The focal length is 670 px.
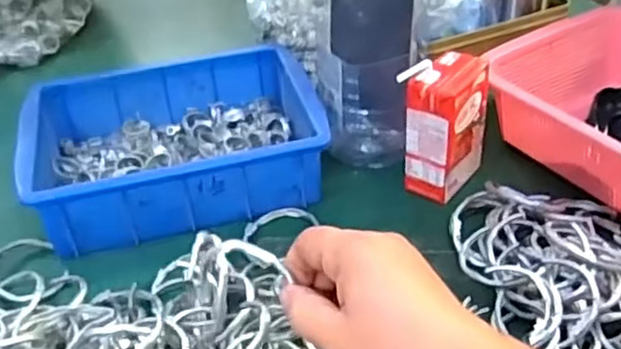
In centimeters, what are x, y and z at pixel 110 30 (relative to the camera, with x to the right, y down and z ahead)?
(-25.6, -18.5, 85.8)

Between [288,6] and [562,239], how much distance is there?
0.362 metres

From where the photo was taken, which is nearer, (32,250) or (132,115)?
(32,250)

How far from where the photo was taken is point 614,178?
1.653 ft

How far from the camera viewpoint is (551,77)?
0.648 metres

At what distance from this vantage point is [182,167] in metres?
0.517

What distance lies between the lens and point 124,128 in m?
0.646

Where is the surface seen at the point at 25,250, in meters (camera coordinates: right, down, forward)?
(-0.228, 0.060, 0.538)

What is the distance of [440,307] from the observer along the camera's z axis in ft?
1.013

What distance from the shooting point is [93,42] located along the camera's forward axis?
2.742ft

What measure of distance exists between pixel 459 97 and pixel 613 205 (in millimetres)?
151

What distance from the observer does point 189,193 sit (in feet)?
1.730

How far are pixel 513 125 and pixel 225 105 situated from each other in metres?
0.274

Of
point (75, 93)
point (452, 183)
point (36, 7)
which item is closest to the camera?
point (452, 183)

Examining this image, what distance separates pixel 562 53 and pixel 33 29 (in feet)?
1.938

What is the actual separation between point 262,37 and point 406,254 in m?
0.400

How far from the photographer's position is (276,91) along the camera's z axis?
0.667 m

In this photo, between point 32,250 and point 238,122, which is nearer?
point 32,250

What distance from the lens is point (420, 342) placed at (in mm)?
296

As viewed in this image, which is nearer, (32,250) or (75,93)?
(32,250)

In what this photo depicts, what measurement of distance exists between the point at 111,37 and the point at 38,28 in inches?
3.49

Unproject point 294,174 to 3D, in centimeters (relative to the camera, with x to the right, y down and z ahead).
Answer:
(-1.3, 0.0, 54.4)

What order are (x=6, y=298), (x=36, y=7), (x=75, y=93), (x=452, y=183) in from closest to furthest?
(x=6, y=298) → (x=452, y=183) → (x=75, y=93) → (x=36, y=7)
